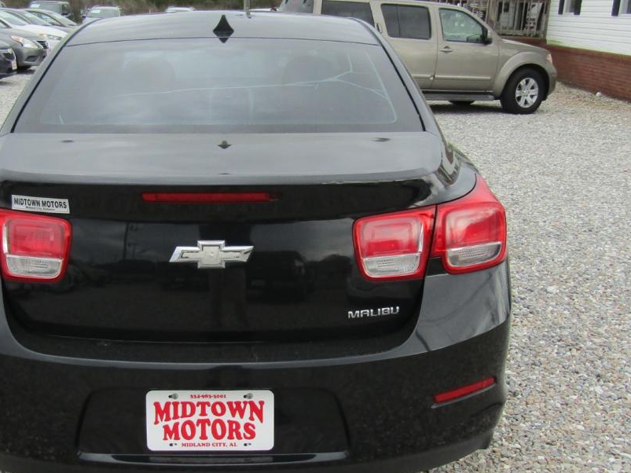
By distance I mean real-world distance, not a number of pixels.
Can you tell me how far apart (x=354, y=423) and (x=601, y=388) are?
1.93m

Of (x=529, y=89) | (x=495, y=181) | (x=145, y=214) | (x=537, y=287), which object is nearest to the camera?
(x=145, y=214)

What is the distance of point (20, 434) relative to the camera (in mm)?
1997

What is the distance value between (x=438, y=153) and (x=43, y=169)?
111 centimetres

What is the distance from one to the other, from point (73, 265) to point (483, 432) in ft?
4.10

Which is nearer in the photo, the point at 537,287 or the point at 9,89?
the point at 537,287

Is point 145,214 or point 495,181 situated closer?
point 145,214

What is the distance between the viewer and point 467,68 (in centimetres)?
1276

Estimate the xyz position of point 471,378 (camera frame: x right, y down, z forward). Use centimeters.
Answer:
(43, 39, 216)

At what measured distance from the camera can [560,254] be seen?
5.52m

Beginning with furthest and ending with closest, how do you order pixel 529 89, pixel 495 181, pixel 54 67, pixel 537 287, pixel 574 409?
pixel 529 89 > pixel 495 181 > pixel 537 287 > pixel 574 409 > pixel 54 67

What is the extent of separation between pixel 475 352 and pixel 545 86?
38.8ft

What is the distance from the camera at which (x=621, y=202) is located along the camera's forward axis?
721 centimetres

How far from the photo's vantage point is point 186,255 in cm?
192

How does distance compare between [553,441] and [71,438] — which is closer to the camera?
[71,438]

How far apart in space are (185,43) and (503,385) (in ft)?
5.43

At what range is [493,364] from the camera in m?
2.21

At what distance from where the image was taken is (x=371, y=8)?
12.4 meters

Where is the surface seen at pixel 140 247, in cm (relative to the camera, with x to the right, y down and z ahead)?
(-45, 3, 192)

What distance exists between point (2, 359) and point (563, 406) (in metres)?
2.38

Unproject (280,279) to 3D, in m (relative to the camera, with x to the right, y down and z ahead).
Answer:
(-0.09, 0.11, 1.97)

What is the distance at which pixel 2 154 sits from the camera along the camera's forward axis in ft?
6.85

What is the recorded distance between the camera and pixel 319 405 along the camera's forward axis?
6.58ft
